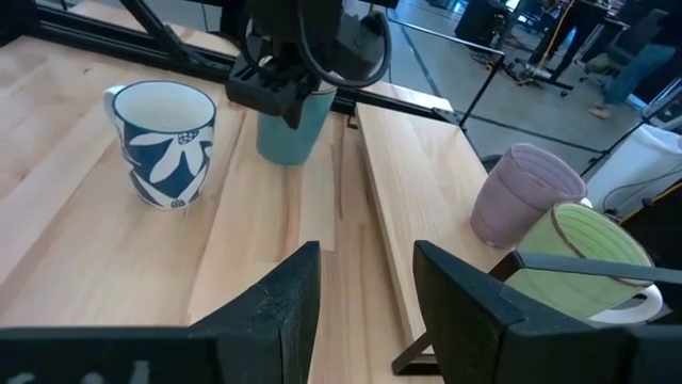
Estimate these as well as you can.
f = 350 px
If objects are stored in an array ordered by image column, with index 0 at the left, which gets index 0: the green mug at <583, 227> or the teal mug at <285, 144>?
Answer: The teal mug.
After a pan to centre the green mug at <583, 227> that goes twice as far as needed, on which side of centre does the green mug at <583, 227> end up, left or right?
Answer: Left.
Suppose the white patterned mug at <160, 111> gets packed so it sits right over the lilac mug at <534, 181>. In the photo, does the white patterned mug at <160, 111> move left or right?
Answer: Right.
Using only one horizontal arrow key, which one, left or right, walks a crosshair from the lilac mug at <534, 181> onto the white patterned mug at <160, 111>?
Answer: Left.
